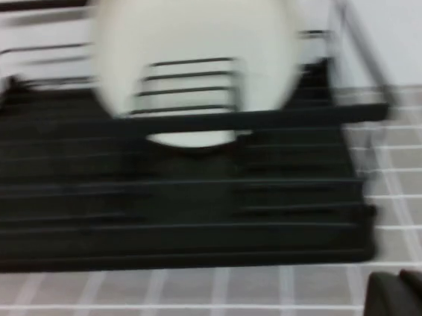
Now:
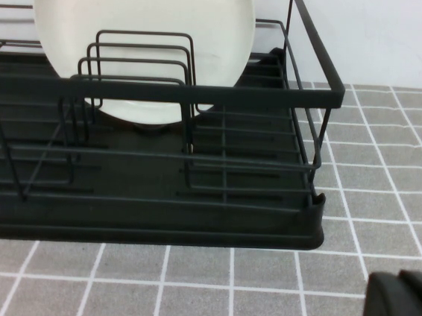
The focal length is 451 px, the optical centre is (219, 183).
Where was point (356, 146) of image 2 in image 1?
[410, 149]
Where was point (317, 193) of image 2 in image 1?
[369, 203]
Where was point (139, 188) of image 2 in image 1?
[189, 213]
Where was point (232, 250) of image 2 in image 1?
[286, 268]
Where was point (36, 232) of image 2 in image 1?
[95, 264]
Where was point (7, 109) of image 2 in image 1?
[63, 147]
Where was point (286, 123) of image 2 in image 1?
[335, 134]
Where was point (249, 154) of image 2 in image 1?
[296, 169]
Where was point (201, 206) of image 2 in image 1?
[251, 226]
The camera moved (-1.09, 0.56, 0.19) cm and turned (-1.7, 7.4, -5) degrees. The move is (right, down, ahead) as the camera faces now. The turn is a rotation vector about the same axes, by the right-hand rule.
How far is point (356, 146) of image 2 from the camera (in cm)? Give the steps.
In image 1: (410, 149)
Lens distortion: small
With the camera's turn undone = (410, 149) rotated by (1.7, -7.4, 5) degrees = (348, 151)
Shift in x = 348 − 356 = -8 px, too small to triangulate
Estimated depth ≈ 51.6 cm
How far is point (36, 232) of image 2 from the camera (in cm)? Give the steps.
In image 1: (95, 264)
Lens distortion: small
With the camera's turn undone = (95, 264) rotated by (1.7, -7.4, 5) degrees = (24, 240)
Shift in x = 24 − 36 = -12 px
Pixels from centre = 24 − 219 = -195 px
Depth = (focal length × move right − pixels from centre × move ahead) ÷ shift = (451 × (-1.09) − (-195) × 0.19) ÷ (-12) = (-491.59 − (-37.05)) ÷ (-12) = -454.54 ÷ (-12) = 37.9 cm
